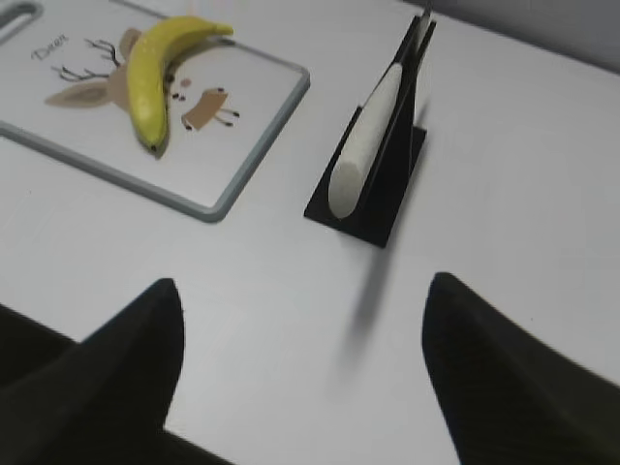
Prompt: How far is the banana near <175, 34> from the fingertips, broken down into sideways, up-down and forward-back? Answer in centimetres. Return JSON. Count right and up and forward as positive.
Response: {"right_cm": -12.6, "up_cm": 3.9, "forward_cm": 42.4}

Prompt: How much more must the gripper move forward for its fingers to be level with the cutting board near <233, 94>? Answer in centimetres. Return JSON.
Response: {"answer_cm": 40.3}

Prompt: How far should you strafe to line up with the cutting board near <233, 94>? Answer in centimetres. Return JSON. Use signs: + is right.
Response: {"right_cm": -6.8}

